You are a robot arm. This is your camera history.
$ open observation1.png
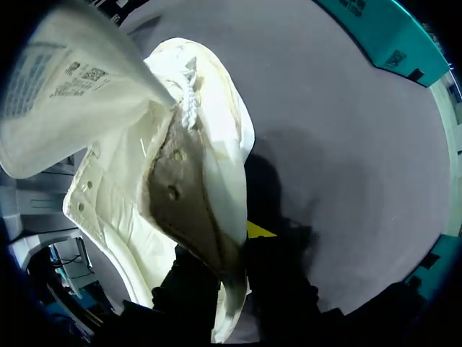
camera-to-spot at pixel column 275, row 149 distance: 14.2 cm.
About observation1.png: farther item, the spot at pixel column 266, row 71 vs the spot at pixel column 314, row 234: The spot at pixel column 266, row 71.
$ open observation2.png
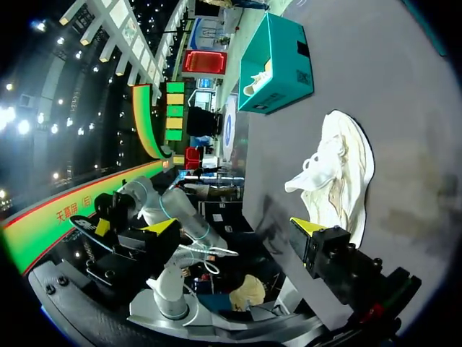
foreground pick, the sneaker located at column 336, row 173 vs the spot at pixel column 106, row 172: The sneaker located at column 336, row 173.
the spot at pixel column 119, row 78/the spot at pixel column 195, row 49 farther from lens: The spot at pixel column 195, row 49.
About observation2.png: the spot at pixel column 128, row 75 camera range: 519.5 cm.
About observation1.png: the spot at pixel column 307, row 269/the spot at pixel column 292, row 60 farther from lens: The spot at pixel column 292, row 60.
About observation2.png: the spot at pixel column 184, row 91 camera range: 743.4 cm.
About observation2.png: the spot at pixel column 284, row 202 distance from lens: 51.9 cm.
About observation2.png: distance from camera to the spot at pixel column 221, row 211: 262.1 cm.
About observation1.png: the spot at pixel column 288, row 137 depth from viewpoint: 14.1 cm.
